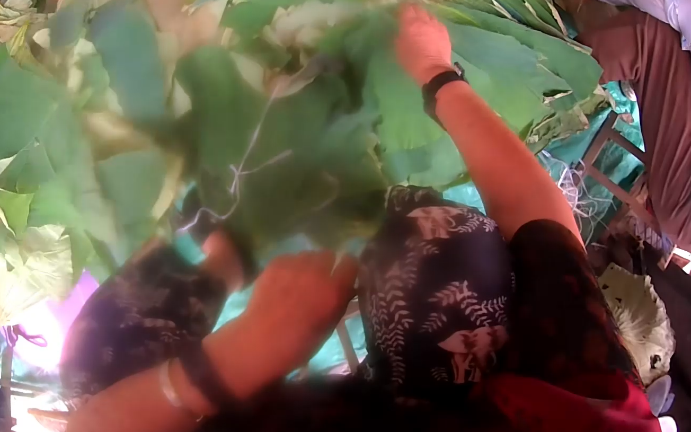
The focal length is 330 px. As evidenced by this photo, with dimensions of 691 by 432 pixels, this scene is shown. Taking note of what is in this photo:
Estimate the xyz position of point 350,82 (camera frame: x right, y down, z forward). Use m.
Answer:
(0.013, -0.248, 0.574)

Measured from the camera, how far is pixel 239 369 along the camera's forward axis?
213mm

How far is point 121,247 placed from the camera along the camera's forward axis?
599 mm

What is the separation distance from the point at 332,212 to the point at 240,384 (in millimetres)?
455

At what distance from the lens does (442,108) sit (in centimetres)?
38.3

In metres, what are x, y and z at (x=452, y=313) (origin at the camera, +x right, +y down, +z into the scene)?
(0.072, 0.063, 0.203)

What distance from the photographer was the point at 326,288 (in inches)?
10.38

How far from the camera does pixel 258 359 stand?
21.8 centimetres

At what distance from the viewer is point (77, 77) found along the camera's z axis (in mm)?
450

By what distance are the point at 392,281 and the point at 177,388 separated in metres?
0.190

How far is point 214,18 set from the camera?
535 mm

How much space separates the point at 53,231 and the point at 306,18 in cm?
74.1

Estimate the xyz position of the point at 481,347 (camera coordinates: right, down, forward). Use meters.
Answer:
(0.100, 0.093, 0.207)

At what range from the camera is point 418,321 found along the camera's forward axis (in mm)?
215

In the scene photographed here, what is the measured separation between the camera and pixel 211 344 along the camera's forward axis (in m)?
0.223
